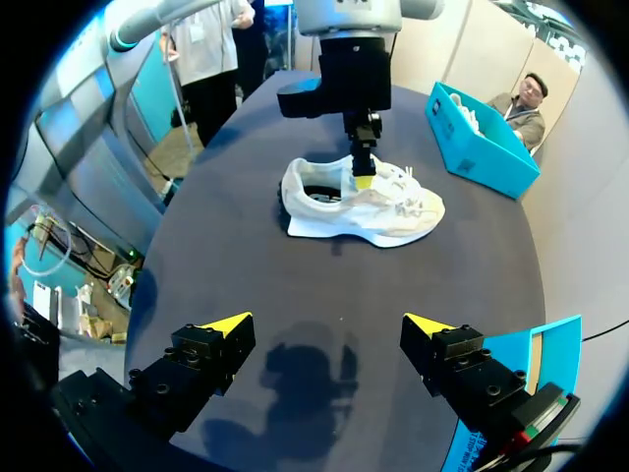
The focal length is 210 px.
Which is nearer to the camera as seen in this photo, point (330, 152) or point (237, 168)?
point (237, 168)

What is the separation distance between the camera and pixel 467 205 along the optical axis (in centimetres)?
41.3

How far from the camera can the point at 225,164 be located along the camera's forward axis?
0.413 metres

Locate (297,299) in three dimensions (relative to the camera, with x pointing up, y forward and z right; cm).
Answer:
(-8.6, 30.1, -4.7)

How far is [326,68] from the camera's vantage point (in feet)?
0.443

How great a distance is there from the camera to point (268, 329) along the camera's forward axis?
0.277 meters

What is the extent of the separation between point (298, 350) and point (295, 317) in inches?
2.00

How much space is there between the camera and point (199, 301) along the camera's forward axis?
28.3cm

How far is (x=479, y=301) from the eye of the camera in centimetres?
31.3

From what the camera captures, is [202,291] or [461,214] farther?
[461,214]

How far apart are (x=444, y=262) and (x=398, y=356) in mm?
192

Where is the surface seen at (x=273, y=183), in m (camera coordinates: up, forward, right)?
(0.118, 0.395, -0.110)

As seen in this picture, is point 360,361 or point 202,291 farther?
point 202,291

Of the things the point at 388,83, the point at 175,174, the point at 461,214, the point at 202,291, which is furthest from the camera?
the point at 175,174

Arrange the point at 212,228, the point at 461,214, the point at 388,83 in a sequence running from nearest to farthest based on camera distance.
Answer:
the point at 388,83
the point at 212,228
the point at 461,214

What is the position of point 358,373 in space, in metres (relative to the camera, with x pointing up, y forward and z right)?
(-0.192, 0.257, 0.044)

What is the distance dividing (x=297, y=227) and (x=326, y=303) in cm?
12.9

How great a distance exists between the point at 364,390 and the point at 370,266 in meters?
0.199

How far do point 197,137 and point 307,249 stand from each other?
6.978ft

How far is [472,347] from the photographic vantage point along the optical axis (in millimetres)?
65

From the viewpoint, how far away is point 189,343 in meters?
0.063

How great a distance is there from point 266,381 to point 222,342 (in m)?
0.236

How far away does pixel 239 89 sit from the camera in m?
1.791
